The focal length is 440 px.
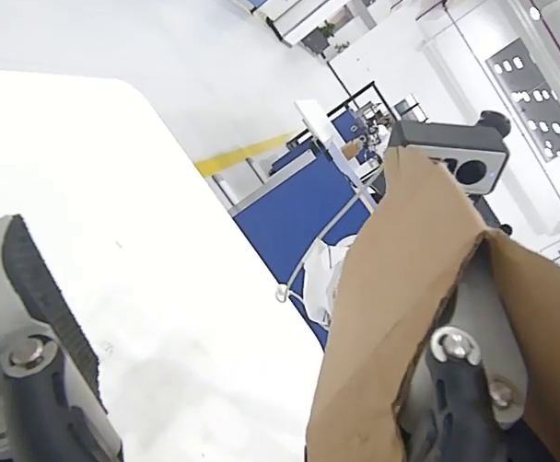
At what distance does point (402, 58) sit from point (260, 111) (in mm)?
3757

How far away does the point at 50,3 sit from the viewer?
6.716ft

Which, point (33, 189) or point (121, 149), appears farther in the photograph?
point (121, 149)

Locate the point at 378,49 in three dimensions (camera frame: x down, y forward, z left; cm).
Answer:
(-283.6, 685.9, -153.2)

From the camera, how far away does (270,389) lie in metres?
0.583

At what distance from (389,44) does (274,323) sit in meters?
7.050

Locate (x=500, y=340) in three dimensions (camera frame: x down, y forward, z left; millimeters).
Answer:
(23, 93, -47)

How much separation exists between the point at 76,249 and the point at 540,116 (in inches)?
300.15

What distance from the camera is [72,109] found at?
54.9cm

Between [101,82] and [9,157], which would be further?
[101,82]

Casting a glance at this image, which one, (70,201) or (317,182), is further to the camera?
(317,182)

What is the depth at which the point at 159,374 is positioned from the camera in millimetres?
436

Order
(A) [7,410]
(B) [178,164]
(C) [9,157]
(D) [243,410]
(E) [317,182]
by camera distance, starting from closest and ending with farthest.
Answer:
(A) [7,410], (C) [9,157], (D) [243,410], (B) [178,164], (E) [317,182]

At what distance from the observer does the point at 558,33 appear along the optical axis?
6.302m

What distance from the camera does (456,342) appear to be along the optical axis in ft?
0.290

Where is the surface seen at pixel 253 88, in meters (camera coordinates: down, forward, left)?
(-1.420, 4.397, 0.261)

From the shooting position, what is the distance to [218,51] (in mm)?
4069

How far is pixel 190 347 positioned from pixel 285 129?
426.0 centimetres

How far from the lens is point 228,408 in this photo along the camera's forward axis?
49.5 centimetres

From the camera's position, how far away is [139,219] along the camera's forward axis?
0.547 metres

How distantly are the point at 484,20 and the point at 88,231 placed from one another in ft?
25.008

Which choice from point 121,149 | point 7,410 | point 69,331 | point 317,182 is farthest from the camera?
point 317,182
